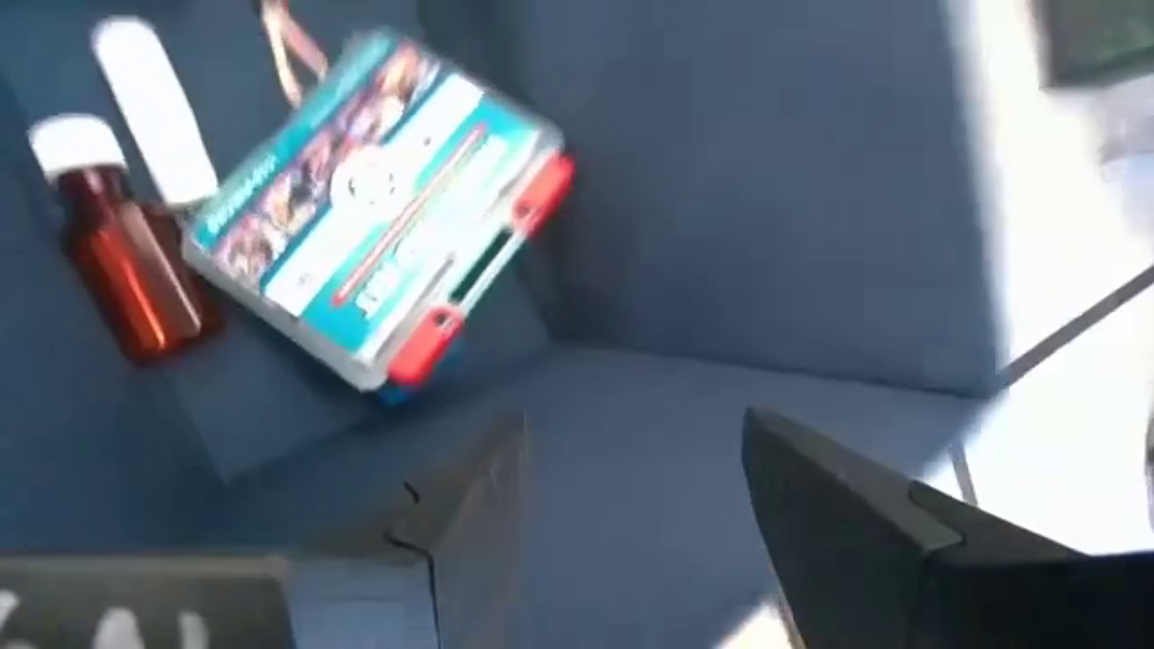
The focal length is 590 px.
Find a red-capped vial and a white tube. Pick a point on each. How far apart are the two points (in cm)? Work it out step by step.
Red-capped vial: pixel (123, 253), depth ≈ 24.7 cm
White tube: pixel (155, 110), depth ≈ 27.5 cm
Difference across the image ≈ 7.2 cm
Depth difference = 27.5 − 24.7 = 2.8 cm
Total distance = √(difference across the image² + depth difference²) = √(7.2² + 2.8²) = 7.7 cm
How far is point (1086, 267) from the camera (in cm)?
219.0
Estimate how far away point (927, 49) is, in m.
0.157
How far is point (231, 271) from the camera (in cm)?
25.5
